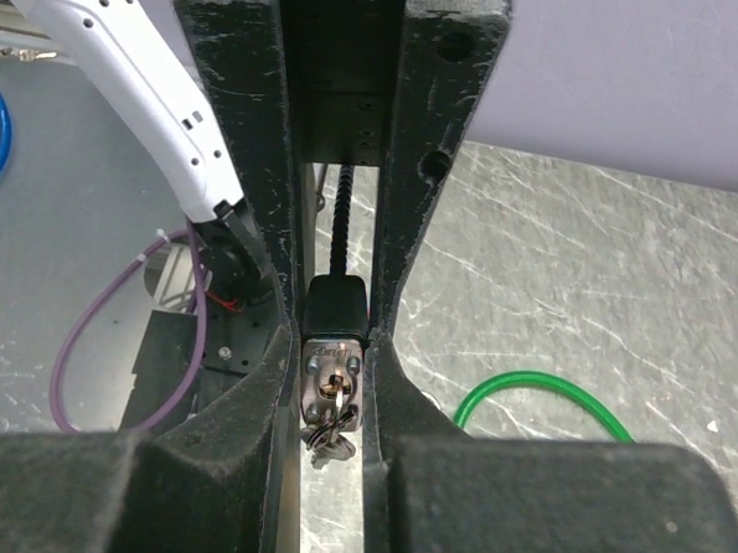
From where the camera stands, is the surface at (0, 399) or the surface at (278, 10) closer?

The surface at (278, 10).

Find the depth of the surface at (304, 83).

About 5.5 in.

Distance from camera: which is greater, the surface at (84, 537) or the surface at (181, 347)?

The surface at (181, 347).

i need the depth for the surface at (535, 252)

About 24.4 in.

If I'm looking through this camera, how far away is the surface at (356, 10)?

About 4.6 in.

